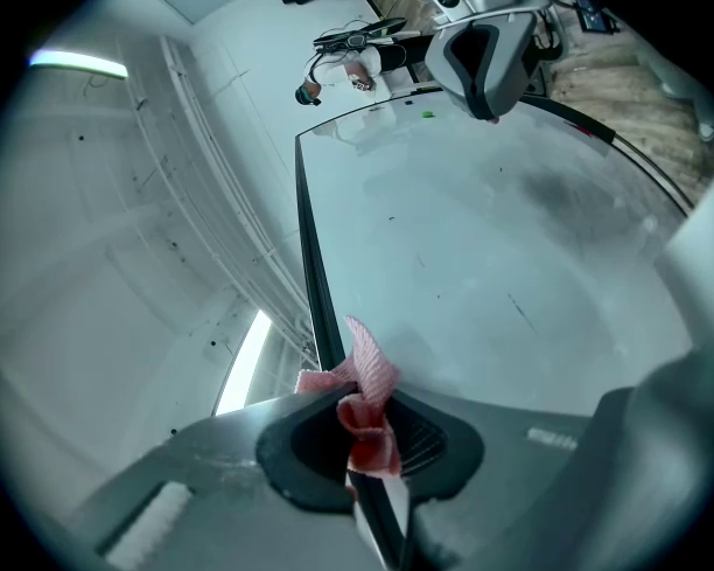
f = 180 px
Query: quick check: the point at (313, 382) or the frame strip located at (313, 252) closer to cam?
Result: point at (313, 382)
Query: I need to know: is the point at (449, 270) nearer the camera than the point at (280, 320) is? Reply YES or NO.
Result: YES
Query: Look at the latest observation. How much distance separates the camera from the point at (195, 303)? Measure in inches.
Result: 66.2
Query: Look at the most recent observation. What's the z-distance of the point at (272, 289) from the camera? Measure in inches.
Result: 101.4
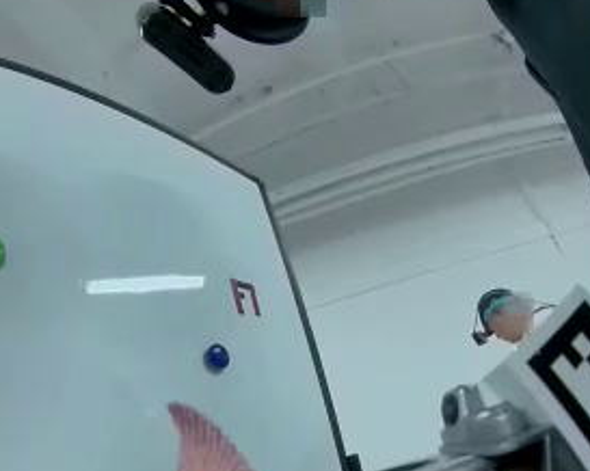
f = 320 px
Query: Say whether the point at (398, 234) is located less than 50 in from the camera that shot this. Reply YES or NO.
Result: NO
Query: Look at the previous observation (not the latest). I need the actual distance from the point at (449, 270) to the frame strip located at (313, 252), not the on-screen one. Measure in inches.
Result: 5.1
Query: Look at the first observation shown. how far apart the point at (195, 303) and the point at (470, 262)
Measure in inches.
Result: 101.3
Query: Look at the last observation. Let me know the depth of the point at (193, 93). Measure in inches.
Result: 99.7
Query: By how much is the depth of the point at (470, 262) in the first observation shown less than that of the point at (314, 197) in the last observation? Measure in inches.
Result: 88.1
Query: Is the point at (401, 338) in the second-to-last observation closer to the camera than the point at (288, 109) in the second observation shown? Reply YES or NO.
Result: YES
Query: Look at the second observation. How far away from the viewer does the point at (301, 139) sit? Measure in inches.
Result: 104.9
